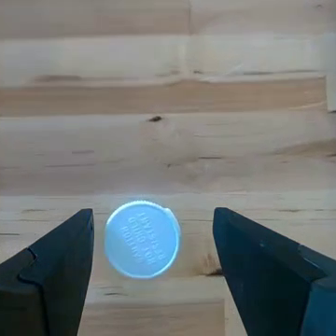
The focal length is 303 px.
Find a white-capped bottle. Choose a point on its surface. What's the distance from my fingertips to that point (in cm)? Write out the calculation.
Where the fingertips would meet: pixel (159, 219), depth ≈ 10.9 cm
White-capped bottle: pixel (143, 239), depth ≈ 10.3 cm
Ahead = object depth − fingertip depth = 10.3 − 10.9 = -0.6 cm
Right of the fingertips ≈ -0.6 cm
Down from the fingertips ≈ 0.6 cm
Straight-line distance = √(ahead² + right² + down²) = √((-0.6)² + (-0.6)² + 0.6²) = 1.0 cm
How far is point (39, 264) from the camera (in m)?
0.065
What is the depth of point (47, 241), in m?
0.077
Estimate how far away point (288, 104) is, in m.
0.171
